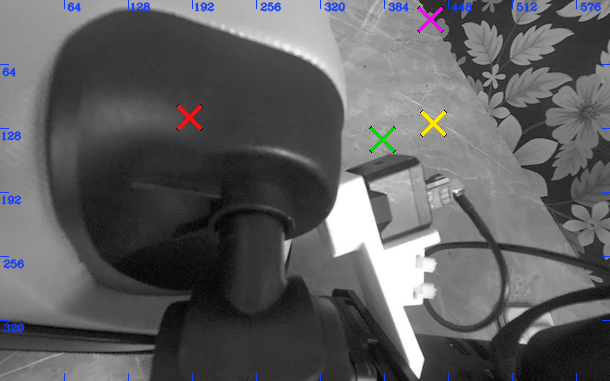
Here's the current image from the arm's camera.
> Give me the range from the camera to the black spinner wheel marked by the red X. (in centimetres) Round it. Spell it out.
Six centimetres
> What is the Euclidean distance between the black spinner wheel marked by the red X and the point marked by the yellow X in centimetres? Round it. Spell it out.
Forty-seven centimetres
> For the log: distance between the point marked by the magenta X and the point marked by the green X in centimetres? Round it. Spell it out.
Twenty-nine centimetres
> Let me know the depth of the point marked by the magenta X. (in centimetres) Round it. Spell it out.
Sixty centimetres
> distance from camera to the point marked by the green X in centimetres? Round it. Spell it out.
Forty-three centimetres
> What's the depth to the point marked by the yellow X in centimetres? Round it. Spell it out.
Forty-eight centimetres
